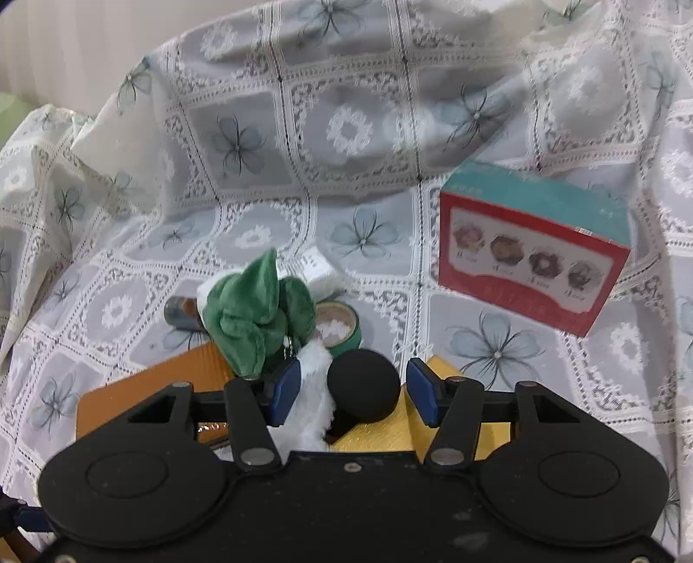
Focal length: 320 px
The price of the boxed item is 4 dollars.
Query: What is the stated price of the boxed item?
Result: The stated price of the boxed item is 4 dollars.
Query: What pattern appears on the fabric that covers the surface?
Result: The fabric bears a pattern of flowers set within lace-like square borders.
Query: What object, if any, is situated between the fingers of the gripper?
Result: A round black object
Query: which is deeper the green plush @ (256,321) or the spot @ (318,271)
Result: spot @ (318,271)
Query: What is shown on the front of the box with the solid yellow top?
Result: The box's top is teal, not yellow; its front shows four small round pictures.
